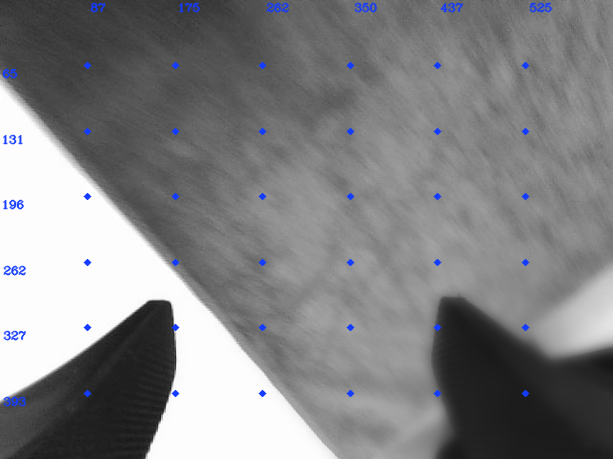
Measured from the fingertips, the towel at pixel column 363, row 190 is fifteen centimetres away.
